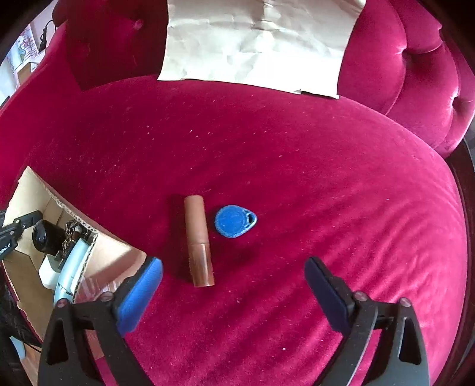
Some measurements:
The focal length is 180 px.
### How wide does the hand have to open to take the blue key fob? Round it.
I'd put it at 3 centimeters.

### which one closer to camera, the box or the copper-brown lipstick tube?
Should be the box.

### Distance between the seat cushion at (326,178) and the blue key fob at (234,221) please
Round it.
About 10 centimeters apart.

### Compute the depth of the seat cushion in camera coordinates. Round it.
Somewhere near 17 centimeters.

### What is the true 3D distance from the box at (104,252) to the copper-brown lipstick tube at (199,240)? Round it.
Looks like 7 centimeters.

